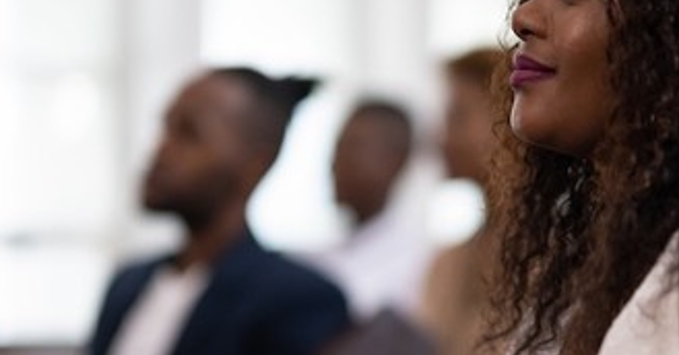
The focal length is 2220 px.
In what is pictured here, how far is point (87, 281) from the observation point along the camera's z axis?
8.15 meters

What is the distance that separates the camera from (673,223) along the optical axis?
1816mm

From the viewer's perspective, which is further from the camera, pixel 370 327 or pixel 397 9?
pixel 397 9

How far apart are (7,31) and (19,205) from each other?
62cm

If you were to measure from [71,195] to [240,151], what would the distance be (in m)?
3.02

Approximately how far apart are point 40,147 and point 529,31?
6.22m

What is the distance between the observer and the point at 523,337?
214 cm

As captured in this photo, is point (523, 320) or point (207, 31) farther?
point (207, 31)

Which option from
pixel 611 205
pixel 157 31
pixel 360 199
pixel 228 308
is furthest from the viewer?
pixel 157 31

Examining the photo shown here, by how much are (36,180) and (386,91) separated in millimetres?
1480

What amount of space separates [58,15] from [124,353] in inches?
126

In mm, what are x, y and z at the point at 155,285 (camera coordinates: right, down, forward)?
(-429, 253, 5199)

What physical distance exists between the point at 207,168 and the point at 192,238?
0.17 metres

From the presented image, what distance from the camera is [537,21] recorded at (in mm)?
1960

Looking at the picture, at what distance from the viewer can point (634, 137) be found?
1.87 metres

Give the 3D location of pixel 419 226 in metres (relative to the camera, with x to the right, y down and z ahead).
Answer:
(0.31, 0.19, 8.61)

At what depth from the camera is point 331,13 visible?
8.89m

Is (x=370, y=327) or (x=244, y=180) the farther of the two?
(x=244, y=180)

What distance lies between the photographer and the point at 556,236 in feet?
7.10

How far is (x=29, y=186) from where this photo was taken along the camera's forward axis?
26.2 ft

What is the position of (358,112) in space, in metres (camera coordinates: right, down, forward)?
(0.06, -0.20, 7.01)

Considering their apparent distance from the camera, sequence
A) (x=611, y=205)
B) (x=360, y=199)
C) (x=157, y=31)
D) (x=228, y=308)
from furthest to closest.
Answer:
(x=157, y=31)
(x=360, y=199)
(x=228, y=308)
(x=611, y=205)

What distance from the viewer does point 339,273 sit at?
21.4ft
